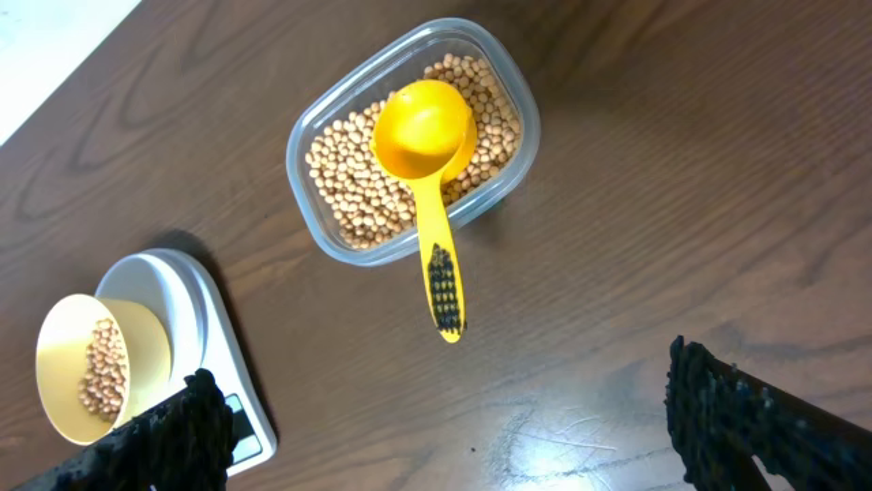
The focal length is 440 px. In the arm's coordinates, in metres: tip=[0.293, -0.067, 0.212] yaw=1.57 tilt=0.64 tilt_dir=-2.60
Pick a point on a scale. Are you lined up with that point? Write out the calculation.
Scale: at (158, 278)
Spot straight below the gripper: (550, 327)
Offset right in the picture ~ -0.330 m
Offset up in the picture ~ 0.033 m
Picture right, in the arm's axes = (cos(yaw), sin(yaw)) = (cos(1.57), sin(1.57)) = (0.001, 1.000)
Picture up, in the arm's axes = (-sin(yaw), cos(yaw)) = (-1.000, 0.001)
Move = offset right * picture right + offset up * picture up = -0.330 * (0.001, 1.000) + 0.033 * (-1.000, 0.001) = (-0.033, -0.330) m
New position = tip + move = (0.293, -0.067) + (-0.033, -0.330) = (0.260, -0.397) m
Length of the move = sqrt((-0.033)**2 + (-0.330)**2) = 0.332 m
Lined up (within 0.02 m)? 0.332 >= 0.02, so no
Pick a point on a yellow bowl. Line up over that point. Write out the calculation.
Yellow bowl: at (74, 315)
Spot straight below the gripper: (550, 327)
Offset right in the picture ~ -0.391 m
Offset up in the picture ~ 0.000 m
Picture right, in the arm's axes = (cos(yaw), sin(yaw)) = (cos(1.57), sin(1.57)) = (0.001, 1.000)
Picture up, in the arm's axes = (-sin(yaw), cos(yaw)) = (-1.000, 0.001)
Move = offset right * picture right + offset up * picture up = -0.391 * (0.001, 1.000) + 0.000 * (-1.000, 0.001) = (0.000, -0.391) m
New position = tip + move = (0.293, -0.067) + (0.000, -0.391) = (0.293, -0.458) m
Length of the move = sqrt(0.000**2 + (-0.391)**2) = 0.391 m
Lined up to begin with (within 0.02 m)? 0.391 >= 0.02, so no
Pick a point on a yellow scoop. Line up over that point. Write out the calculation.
Yellow scoop: at (425, 135)
Spot straight below the gripper: (550, 327)
Offset right in the picture ~ -0.069 m
Offset up in the picture ~ 0.123 m
Picture right, in the arm's axes = (cos(yaw), sin(yaw)) = (cos(1.57), sin(1.57)) = (0.001, 1.000)
Picture up, in the arm's axes = (-sin(yaw), cos(yaw)) = (-1.000, 0.001)
Move = offset right * picture right + offset up * picture up = -0.069 * (0.001, 1.000) + 0.123 * (-1.000, 0.001) = (-0.123, -0.069) m
New position = tip + move = (0.293, -0.067) + (-0.123, -0.069) = (0.170, -0.136) m
Length of the move = sqrt((-0.123)**2 + (-0.069)**2) = 0.141 m
Lined up to begin with (within 0.02 m)? 0.141 >= 0.02, so no
